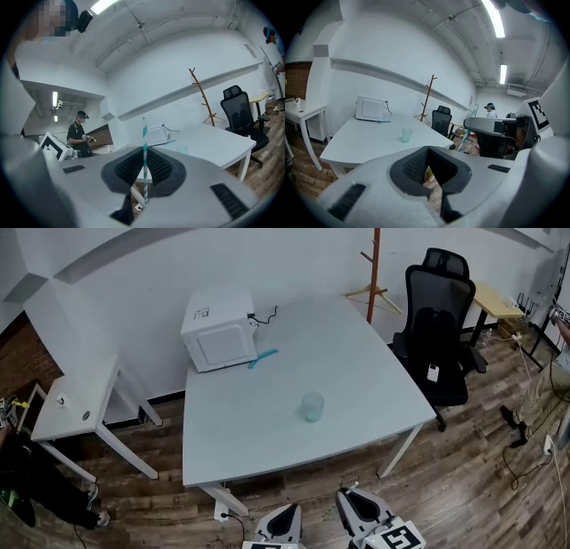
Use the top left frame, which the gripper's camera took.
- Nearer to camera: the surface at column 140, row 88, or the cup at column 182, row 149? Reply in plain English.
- Looking at the surface at column 140, row 88 and the cup at column 182, row 149, what sits nearer the lens is the cup at column 182, row 149.
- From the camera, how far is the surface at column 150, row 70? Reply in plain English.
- The depth at the surface at column 150, row 70 is 5 ft.
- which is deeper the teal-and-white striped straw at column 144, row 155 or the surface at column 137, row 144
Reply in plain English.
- For the teal-and-white striped straw at column 144, row 155 versus the surface at column 137, row 144, the deeper object is the surface at column 137, row 144.
